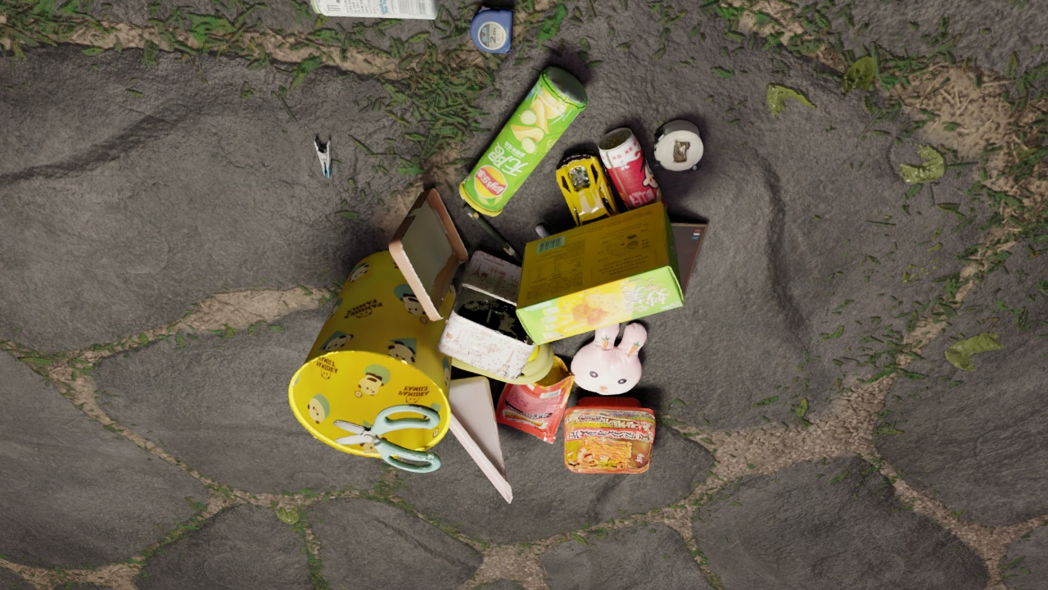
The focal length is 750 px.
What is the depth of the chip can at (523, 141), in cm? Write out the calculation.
Edge pixels: (573, 74), (474, 210)
Real size across the view ~ 22.5 cm
Size in the image = sqrt((573 - 474)**2 + (210 - 74)**2) = 168 px
Depth = focal length * real size / size in the image = 750 * 22.5 / 168 = 100.4 cm
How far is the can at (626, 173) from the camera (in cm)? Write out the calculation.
Edge pixels: (611, 130), (644, 205)
Real size across the view ~ 11.4 cm
Size in the image = sqrt((644 - 611)**2 + (205 - 130)**2) = 82 px
Depth = focal length * real size / size in the image = 750 * 11.4 / 82 = 104.3 cm
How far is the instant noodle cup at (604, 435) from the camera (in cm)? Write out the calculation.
Edge pixels: (564, 434), (655, 434)
Real size across the view ~ 17.0 cm
Size in the image = 655 - 564 = 91 px
Depth = focal length * real size / size in the image = 750 * 17.0 / 91 = 140.1 cm
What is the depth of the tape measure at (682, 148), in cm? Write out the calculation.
Edge pixels: (678, 119), (678, 171)
Real size across the view ~ 7.1 cm
Size in the image = 171 - 119 = 52 px
Depth = focal length * real size / size in the image = 750 * 7.1 / 52 = 102.4 cm
